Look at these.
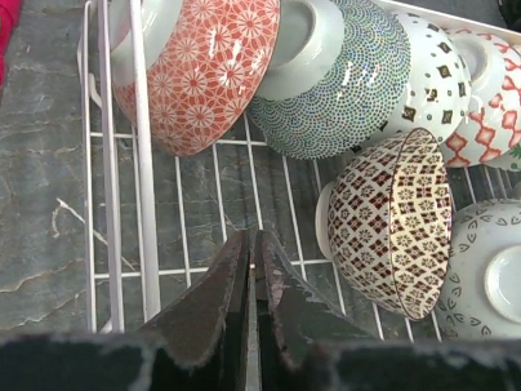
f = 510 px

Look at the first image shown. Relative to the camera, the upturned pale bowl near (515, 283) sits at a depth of 0.316 m.
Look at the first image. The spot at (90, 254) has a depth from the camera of 0.309 m.
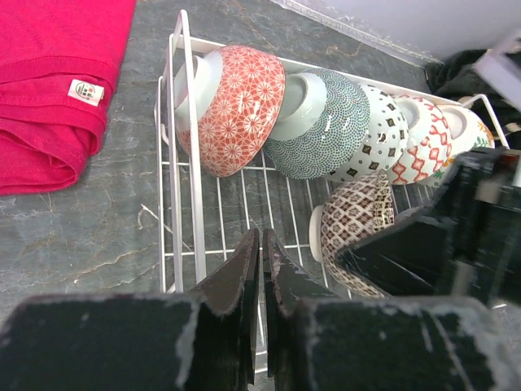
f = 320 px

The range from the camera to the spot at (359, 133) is 0.287 m.
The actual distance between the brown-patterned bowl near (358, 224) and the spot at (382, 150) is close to 0.096 m.
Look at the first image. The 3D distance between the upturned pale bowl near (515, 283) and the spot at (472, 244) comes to 0.035 m.
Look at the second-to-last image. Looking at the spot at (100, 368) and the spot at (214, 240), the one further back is the spot at (214, 240).
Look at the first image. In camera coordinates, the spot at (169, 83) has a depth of 0.239 m.
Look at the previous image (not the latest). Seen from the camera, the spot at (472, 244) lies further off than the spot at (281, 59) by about 0.052 m.
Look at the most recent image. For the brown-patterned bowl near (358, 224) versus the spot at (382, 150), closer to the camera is the brown-patterned bowl near (358, 224).
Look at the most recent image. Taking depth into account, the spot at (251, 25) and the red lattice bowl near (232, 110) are 0.302 m apart.
